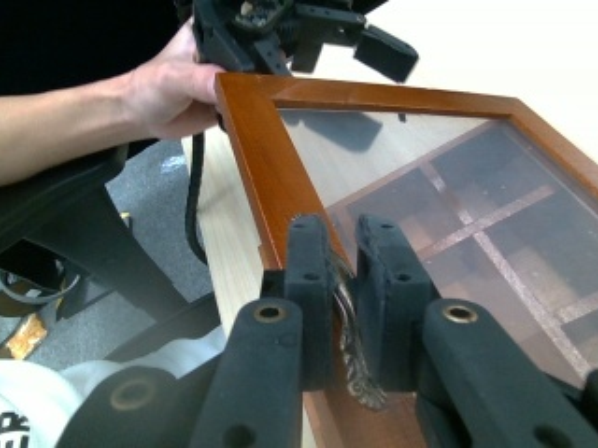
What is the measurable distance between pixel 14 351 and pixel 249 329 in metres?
1.880

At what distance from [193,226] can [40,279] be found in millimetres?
1296

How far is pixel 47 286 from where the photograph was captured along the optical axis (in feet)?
4.813

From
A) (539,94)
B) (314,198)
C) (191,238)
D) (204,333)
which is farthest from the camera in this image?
(204,333)

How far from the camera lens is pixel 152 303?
1.892 ft

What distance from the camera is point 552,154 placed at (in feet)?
0.825

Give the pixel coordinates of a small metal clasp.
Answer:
[348,323]

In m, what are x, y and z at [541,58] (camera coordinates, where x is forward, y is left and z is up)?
(0.348, -0.211, 0.144)

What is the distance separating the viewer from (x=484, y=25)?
400 millimetres

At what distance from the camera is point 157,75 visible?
0.271m

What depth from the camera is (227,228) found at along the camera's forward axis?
39.6cm

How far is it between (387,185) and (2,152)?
0.349m

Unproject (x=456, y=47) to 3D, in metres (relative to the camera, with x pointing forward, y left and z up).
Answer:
(0.400, -0.157, 0.176)

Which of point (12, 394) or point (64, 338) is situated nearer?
point (12, 394)

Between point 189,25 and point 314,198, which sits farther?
point 189,25

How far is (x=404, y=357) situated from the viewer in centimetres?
8.2

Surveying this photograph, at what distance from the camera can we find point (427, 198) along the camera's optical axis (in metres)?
0.200
